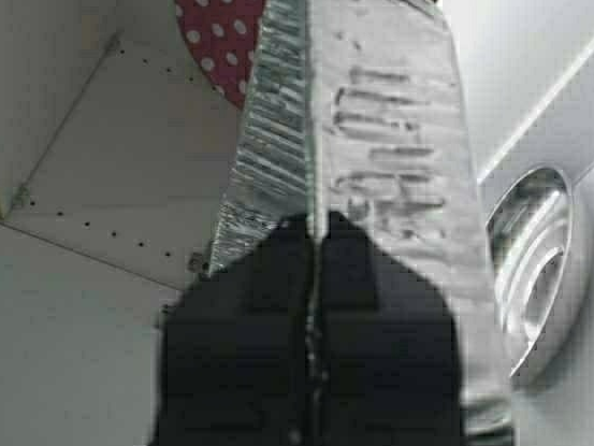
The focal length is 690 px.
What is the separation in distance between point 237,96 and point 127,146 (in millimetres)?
153

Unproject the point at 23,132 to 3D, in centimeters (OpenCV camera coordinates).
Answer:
(-29.0, -9.6, 74.6)

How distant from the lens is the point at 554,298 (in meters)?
0.661

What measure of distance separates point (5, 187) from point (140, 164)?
15.4 centimetres

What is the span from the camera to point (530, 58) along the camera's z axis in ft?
2.400

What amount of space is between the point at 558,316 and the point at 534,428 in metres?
0.110

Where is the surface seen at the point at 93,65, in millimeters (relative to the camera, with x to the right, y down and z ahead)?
(-251, -196, 865)

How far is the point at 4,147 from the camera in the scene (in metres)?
0.717

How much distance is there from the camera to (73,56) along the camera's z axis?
0.796 meters

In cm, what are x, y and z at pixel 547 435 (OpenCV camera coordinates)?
(22.5, 19.2, 61.5)

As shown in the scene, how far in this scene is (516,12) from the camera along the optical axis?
68.2 centimetres

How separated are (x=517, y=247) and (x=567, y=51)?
0.812 ft

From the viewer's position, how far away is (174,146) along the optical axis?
863 millimetres

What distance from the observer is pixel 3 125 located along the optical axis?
69.7 cm

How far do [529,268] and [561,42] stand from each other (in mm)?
254

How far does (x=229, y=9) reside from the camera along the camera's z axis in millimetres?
802

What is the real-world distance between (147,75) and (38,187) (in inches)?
8.00

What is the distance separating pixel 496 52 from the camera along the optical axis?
739 millimetres
